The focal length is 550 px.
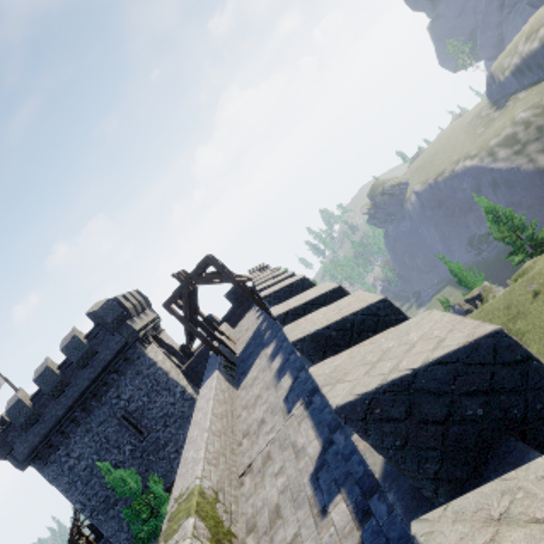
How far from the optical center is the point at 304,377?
14126mm

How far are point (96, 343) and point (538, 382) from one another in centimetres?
3286

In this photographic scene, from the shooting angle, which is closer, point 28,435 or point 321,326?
point 321,326

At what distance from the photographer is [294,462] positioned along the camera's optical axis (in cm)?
1052

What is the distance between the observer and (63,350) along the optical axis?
110 feet

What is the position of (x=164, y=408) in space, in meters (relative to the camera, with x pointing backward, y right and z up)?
(-35.01, -6.90, -8.38)

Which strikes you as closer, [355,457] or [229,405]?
[355,457]

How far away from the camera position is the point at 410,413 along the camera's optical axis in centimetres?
405

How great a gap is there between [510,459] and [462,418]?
0.36 metres

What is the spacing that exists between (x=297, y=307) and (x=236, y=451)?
5952mm

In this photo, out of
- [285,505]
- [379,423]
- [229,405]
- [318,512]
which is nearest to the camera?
[379,423]

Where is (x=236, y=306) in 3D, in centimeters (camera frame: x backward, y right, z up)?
(-4154, -288, -240)

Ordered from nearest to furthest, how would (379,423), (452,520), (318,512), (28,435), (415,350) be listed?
(452,520)
(379,423)
(415,350)
(318,512)
(28,435)

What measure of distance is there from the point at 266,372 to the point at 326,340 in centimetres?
1181

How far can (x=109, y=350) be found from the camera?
1346 inches

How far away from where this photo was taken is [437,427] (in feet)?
13.3

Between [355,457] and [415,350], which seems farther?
[355,457]

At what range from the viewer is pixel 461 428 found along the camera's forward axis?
4.07m

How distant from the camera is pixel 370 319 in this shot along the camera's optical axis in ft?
23.2

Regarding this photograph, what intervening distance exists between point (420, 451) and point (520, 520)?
2.03 metres

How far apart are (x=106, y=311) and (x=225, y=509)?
82.1 ft

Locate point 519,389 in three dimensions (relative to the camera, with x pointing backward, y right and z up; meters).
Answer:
(-4.09, 1.69, -0.79)

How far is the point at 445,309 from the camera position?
183 ft
